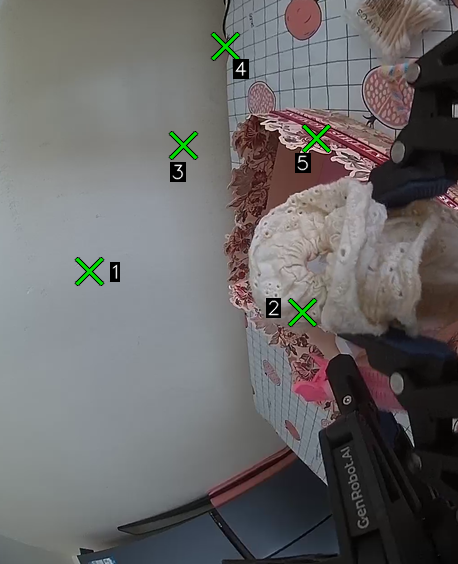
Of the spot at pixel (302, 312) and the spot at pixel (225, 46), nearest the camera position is the spot at pixel (302, 312).
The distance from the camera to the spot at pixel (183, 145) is 472 mm.
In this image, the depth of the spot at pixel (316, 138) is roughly 169 mm.
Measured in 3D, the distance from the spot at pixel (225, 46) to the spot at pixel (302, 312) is 550 mm.
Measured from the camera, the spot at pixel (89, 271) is 503 mm away.
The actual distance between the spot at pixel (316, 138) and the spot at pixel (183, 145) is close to 370 mm.
